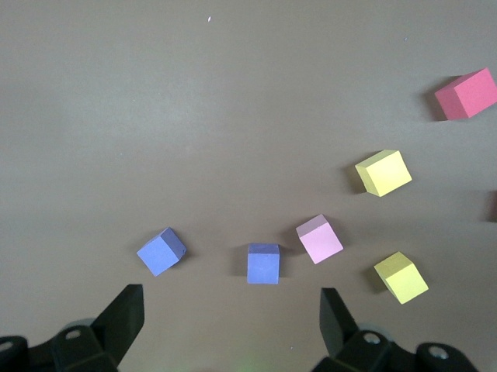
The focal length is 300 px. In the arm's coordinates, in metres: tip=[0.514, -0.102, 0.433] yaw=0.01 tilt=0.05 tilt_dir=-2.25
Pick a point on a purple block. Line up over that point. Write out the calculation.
Purple block: at (165, 249)
Spot straight below the gripper: (252, 193)
Gap right in the picture ~ -0.164 m
Gap up in the picture ~ -0.097 m
Picture right, in the arm's axes = (cos(yaw), sin(yaw)) = (cos(0.01), sin(0.01)) = (1.000, 0.010)
Picture up, in the arm's axes = (-sin(yaw), cos(yaw)) = (-0.010, 1.000)
Move = gap right * picture right + gap up * picture up = -0.164 * (1.000, 0.010) + (-0.097) * (-0.010, 1.000) = (-0.163, -0.099) m
Target = tip + move = (0.514, -0.102) + (-0.163, -0.099) = (0.351, -0.201) m
Length of the move = sqrt((-0.163)**2 + (-0.099)**2) = 0.191 m
Lined up before moving (within 0.02 m)? 0.191 >= 0.02, so no
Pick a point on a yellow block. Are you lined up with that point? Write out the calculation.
Yellow block: at (384, 172)
Spot straight below the gripper: (252, 193)
Gap right in the picture ~ 0.232 m
Gap up in the picture ~ 0.043 m
Picture right, in the arm's axes = (cos(yaw), sin(yaw)) = (cos(0.01), sin(0.01)) = (1.000, 0.010)
Picture up, in the arm's axes = (-sin(yaw), cos(yaw)) = (-0.010, 1.000)
Move = gap right * picture right + gap up * picture up = 0.232 * (1.000, 0.010) + 0.043 * (-0.010, 1.000) = (0.232, 0.045) m
Target = tip + move = (0.514, -0.102) + (0.232, 0.045) = (0.746, -0.057) m
Length of the move = sqrt(0.232**2 + 0.045**2) = 0.236 m
Lined up (within 0.02 m)? 0.236 >= 0.02, so no
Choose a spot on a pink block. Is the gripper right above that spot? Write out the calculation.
Pink block: at (320, 240)
Spot straight below the gripper: (252, 193)
Gap right in the picture ~ 0.123 m
Gap up in the picture ~ -0.080 m
Picture right, in the arm's axes = (cos(yaw), sin(yaw)) = (cos(0.01), sin(0.01)) = (1.000, 0.010)
Picture up, in the arm's axes = (-sin(yaw), cos(yaw)) = (-0.010, 1.000)
Move = gap right * picture right + gap up * picture up = 0.123 * (1.000, 0.010) + (-0.080) * (-0.010, 1.000) = (0.124, -0.079) m
Target = tip + move = (0.514, -0.102) + (0.124, -0.079) = (0.638, -0.181) m
Length of the move = sqrt(0.124**2 + (-0.079)**2) = 0.147 m
Lined up (within 0.02 m)? 0.147 >= 0.02, so no
